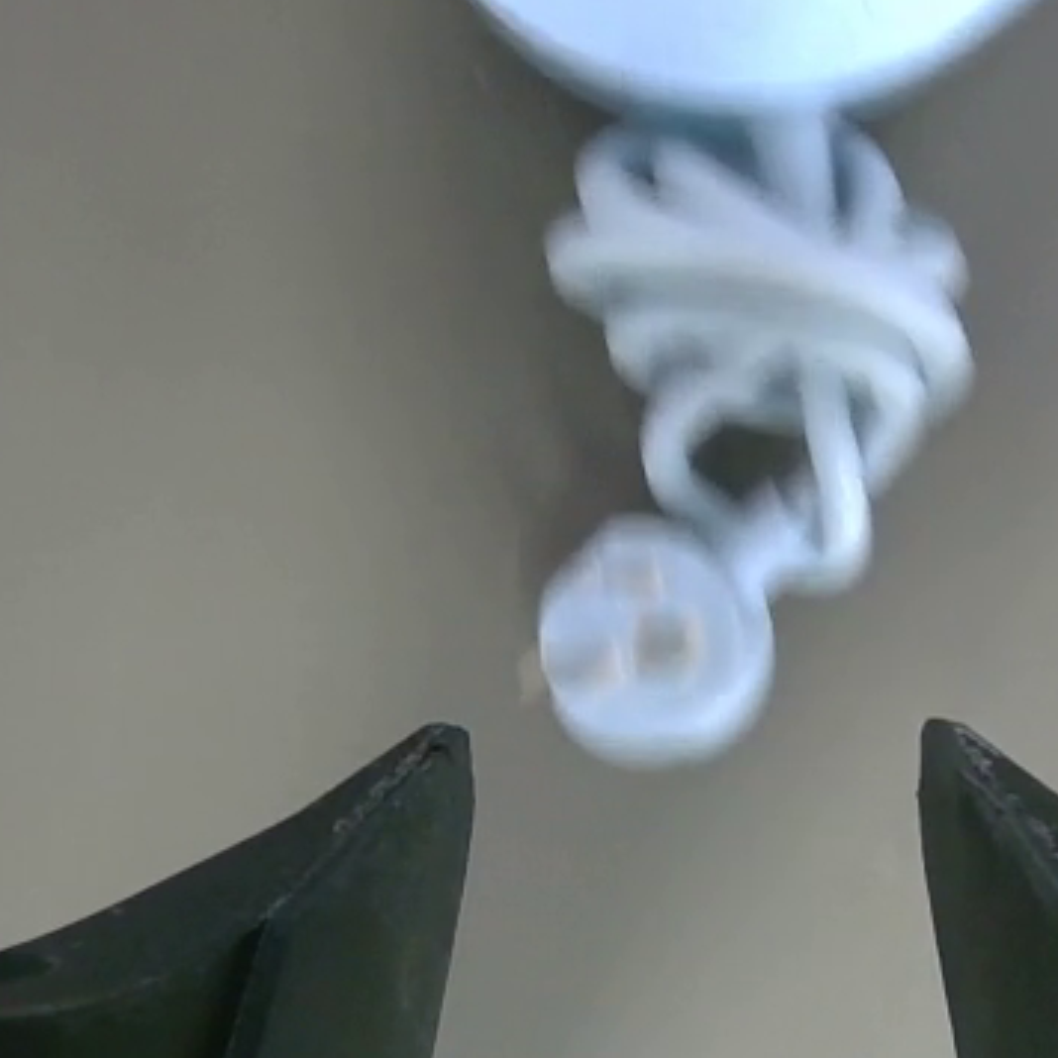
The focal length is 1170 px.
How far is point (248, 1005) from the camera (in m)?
0.078
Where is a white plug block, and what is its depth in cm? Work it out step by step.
Location: (652, 631)
Edges: (570, 734), (732, 572)
Span in the image = sqrt((732 - 570)^2 + (734 - 572)^2) = 229 px
True span ≈ 3.7 cm
Depth = focal length * true span / span in the image = 1170 * 3.7 / 229 = 18.9 cm
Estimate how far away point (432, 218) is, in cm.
18.1
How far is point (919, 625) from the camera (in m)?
0.205
